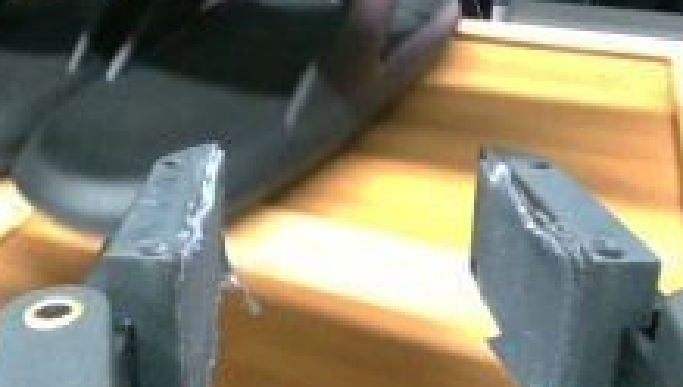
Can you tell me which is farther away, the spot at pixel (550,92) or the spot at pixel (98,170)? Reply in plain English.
In this photo, of the spot at pixel (550,92) and the spot at pixel (98,170), the more distant one is the spot at pixel (550,92).
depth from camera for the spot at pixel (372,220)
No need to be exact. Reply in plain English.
The picture puts the spot at pixel (372,220) at a depth of 230mm.
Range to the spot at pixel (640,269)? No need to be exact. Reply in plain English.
From the viewpoint of this photo, the spot at pixel (640,269) is 75mm away.
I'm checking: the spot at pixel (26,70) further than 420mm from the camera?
no
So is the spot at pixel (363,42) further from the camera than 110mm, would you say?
yes
